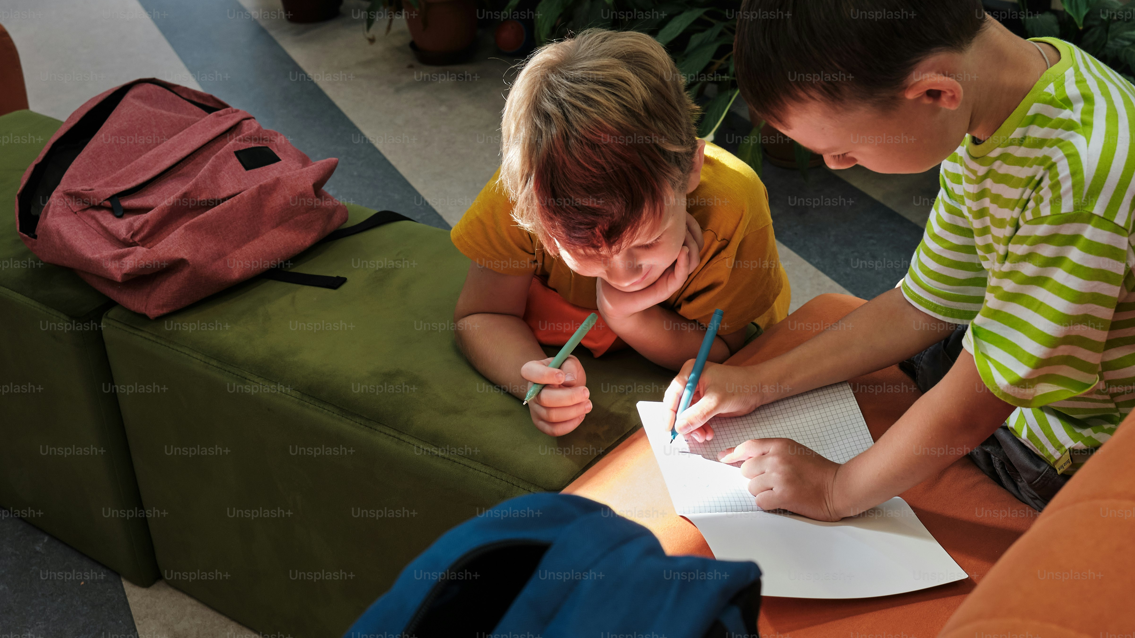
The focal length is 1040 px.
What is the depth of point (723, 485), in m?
1.205
